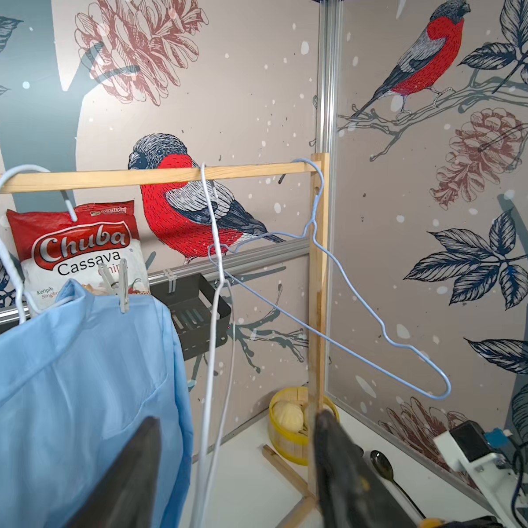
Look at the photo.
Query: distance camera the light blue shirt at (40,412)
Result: It's roughly 205 mm from the lens.
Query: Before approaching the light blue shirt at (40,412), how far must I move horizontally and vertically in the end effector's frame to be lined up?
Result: The gripper should go 132 mm to the left and 94 mm down.
